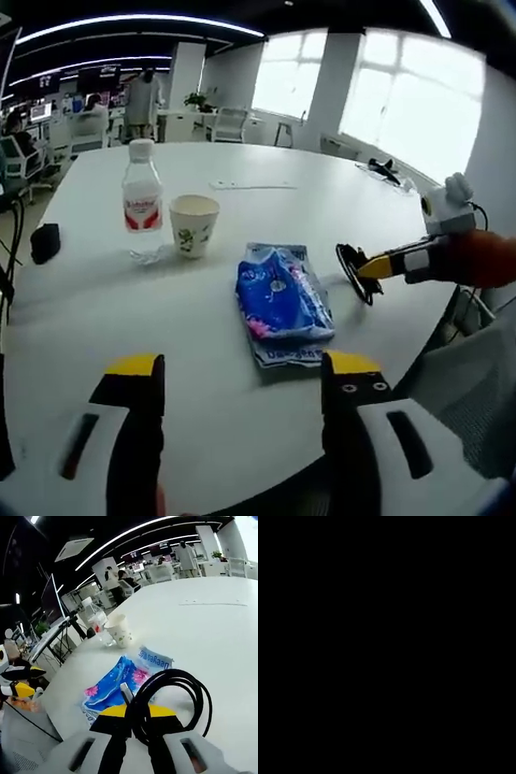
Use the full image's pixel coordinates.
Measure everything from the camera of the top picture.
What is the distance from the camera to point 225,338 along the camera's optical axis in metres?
0.247

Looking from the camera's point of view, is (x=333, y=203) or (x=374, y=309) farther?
(x=333, y=203)

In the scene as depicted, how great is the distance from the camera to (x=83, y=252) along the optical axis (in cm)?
29.0

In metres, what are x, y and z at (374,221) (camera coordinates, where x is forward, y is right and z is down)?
(0.650, 0.373, -0.117)

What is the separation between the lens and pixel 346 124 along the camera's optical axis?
2.534m

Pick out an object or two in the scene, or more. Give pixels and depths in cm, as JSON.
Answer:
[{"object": "white desk", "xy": [86, 311], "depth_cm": 21.8}]

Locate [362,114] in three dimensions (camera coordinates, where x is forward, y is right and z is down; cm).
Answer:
(230.1, 138.6, -185.4)

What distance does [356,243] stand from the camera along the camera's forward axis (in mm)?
495

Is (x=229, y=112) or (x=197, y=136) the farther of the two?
(x=197, y=136)

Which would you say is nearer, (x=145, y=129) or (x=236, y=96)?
(x=145, y=129)

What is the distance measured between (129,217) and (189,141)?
3172 millimetres

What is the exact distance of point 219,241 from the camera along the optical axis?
1.277 ft

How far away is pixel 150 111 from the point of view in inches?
78.96

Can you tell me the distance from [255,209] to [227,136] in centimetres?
289.1

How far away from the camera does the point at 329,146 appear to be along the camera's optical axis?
2196mm

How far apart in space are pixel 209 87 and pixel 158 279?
662.2 centimetres

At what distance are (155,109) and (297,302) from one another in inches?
112.09

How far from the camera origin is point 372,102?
82.81 inches
